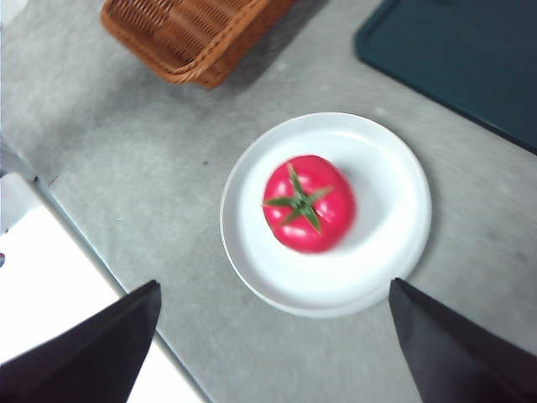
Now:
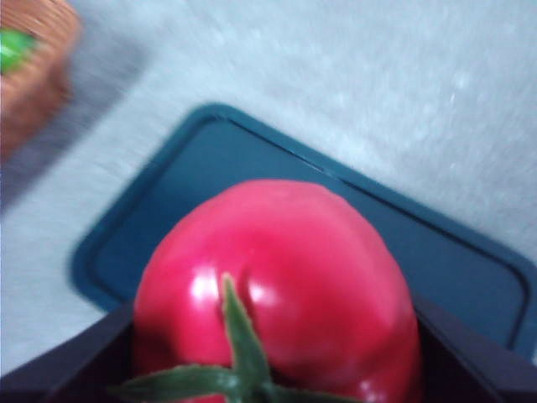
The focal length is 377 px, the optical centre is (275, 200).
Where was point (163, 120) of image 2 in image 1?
out of view
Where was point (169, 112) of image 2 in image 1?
out of view
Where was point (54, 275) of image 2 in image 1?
[342, 50]
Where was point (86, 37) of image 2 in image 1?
out of view
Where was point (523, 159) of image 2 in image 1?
out of view
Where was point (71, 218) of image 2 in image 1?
[351, 19]
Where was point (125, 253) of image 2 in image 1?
[388, 35]
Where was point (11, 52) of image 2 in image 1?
out of view
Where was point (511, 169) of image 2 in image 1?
out of view
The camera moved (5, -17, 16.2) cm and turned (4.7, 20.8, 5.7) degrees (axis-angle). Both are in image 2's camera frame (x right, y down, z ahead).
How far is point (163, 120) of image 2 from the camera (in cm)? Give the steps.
Same point in image 1: out of view, so can't triangulate
Depth by eye ≈ 28.5 cm
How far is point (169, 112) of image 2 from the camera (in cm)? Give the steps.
Same point in image 1: out of view, so can't triangulate
Depth by eye ≈ 28.8 cm
